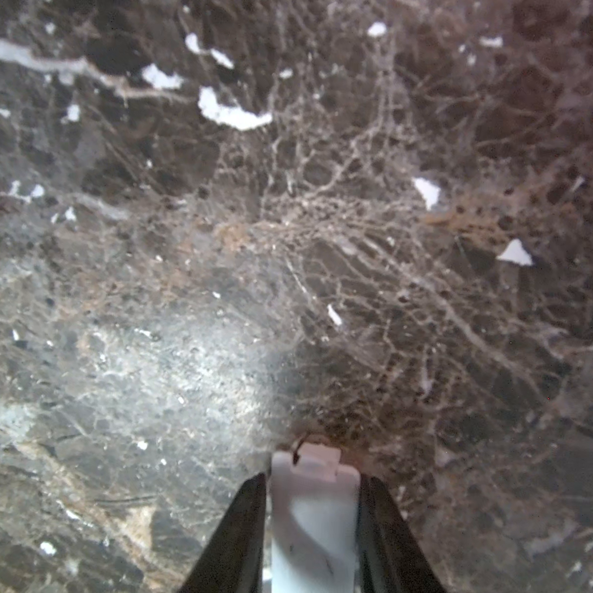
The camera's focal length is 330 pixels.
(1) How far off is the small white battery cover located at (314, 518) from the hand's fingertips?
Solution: 0.6 centimeters.
